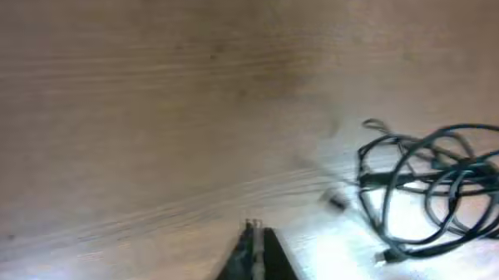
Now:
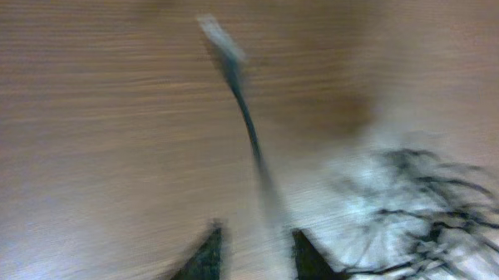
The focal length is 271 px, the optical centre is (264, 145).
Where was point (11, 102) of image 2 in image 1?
[44, 79]
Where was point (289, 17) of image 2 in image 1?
[242, 16]
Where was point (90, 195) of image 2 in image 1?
[97, 150]
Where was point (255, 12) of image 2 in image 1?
[217, 13]
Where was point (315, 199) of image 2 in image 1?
[276, 159]
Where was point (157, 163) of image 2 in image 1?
[148, 125]
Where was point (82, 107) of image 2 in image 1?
[93, 82]
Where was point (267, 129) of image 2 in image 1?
[231, 99]
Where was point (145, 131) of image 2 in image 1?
[138, 101]
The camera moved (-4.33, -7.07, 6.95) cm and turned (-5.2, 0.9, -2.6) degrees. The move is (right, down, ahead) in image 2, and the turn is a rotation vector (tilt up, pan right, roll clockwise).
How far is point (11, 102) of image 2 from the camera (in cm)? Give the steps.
Match in image 1: (44, 79)
Lens distortion: small
Without the rotation = (44, 79) rotated by (5.2, -0.9, 2.6) degrees = (34, 41)
Shift in y = 41 − 102 = -61 px
Pixels from centre = 41 − 145 = -104 px
Depth = (focal length × move down − pixels from centre × move ahead) / shift = (271 × (-7.07) − (-104) × 6.95) / (-61) = (-1915.97 − (-722.8)) / (-61) = -1193.17 / (-61) = 19.6 cm
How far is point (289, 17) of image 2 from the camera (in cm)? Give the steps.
Match in image 1: (242, 16)
Lens distortion: small
Without the rotation = (242, 16) rotated by (5.2, -0.9, 2.6) degrees = (243, -17)
Shift in x = 243 − 289 = -46 px
Pixels from centre = 243 − 264 = -21 px
Depth = (focal length × move right − pixels from centre × move ahead) / shift = (271 × (-4.33) − (-21) × 6.95) / (-46) = (-1173.43 − (-145.95)) / (-46) = -1027.48 / (-46) = 22.3 cm
